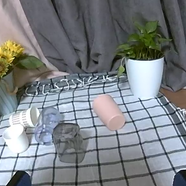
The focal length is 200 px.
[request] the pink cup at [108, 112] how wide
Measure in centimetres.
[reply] About 6.7 centimetres.
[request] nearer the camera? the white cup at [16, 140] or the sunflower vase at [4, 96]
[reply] The white cup.
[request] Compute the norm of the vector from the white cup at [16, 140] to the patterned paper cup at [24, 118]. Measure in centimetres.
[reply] Around 11.1 centimetres.
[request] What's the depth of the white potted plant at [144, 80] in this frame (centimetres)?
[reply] Maybe 65.7 centimetres.
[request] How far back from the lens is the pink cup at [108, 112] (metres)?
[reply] It's roughly 0.565 metres from the lens.
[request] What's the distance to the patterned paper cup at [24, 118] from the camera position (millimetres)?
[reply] 599 millimetres from the camera.
